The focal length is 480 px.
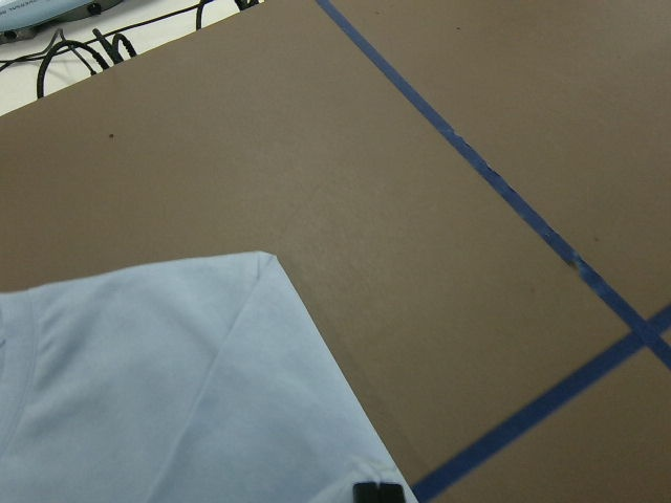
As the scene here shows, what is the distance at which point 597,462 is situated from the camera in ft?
0.777

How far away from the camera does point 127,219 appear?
33.5 centimetres

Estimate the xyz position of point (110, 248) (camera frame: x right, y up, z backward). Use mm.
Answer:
(-151, 1, -324)

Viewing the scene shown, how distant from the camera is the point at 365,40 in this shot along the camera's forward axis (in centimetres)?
40.9

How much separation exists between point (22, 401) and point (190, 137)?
208mm

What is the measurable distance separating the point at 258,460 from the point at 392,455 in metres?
0.069

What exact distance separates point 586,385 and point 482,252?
9.3 centimetres

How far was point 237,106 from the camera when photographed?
383mm

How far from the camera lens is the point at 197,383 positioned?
0.893 feet

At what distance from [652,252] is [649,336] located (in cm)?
5.6

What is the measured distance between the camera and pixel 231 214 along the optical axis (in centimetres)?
33.0

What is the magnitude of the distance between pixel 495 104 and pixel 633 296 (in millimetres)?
167

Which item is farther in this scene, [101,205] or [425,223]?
[101,205]

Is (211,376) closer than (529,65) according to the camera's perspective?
Yes

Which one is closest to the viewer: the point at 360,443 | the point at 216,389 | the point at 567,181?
the point at 360,443

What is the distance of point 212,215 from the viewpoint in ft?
1.086

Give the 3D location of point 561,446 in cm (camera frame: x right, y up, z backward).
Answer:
(11.2, -9.9, -24.2)

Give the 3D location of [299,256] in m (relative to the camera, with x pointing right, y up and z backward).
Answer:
(-0.024, -0.004, -0.309)

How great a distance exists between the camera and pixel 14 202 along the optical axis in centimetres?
35.1

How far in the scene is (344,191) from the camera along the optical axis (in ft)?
1.089

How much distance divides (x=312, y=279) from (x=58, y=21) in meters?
0.568

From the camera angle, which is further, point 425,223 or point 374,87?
point 374,87

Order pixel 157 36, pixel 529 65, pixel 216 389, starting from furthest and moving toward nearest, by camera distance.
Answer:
pixel 157 36, pixel 529 65, pixel 216 389
